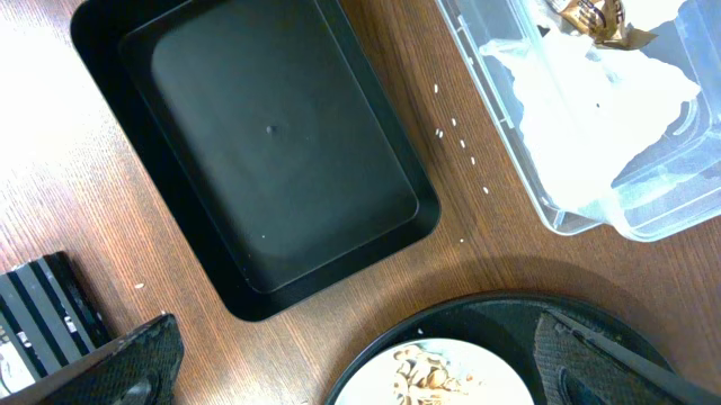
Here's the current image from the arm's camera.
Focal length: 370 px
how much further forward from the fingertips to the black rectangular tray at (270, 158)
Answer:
9.0 in
